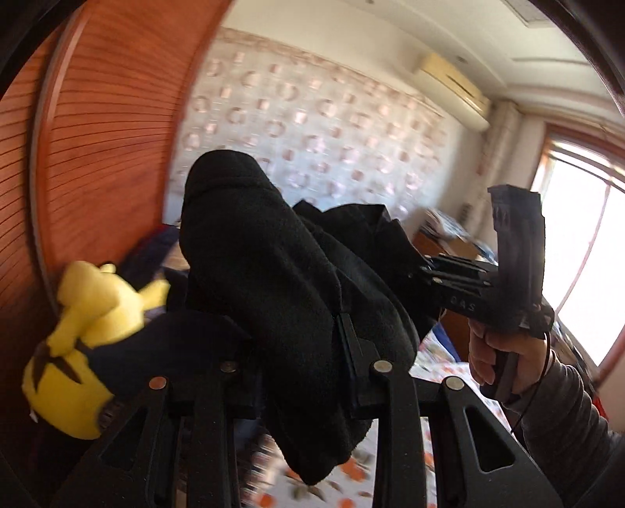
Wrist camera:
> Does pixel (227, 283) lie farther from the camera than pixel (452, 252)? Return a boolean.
False
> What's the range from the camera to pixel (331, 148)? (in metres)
1.69
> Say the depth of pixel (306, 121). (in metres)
1.57
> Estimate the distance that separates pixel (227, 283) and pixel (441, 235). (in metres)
2.10
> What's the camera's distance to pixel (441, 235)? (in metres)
1.82
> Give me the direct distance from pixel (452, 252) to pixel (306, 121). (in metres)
1.53
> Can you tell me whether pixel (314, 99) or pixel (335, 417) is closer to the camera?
pixel (335, 417)
